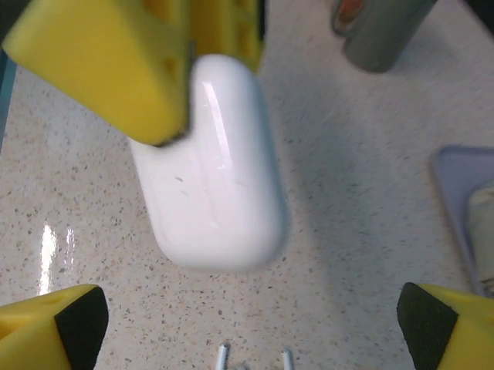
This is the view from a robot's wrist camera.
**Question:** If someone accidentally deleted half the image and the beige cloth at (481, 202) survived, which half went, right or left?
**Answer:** Left.

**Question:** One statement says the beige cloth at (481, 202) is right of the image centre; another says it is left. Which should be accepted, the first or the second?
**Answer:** The first.

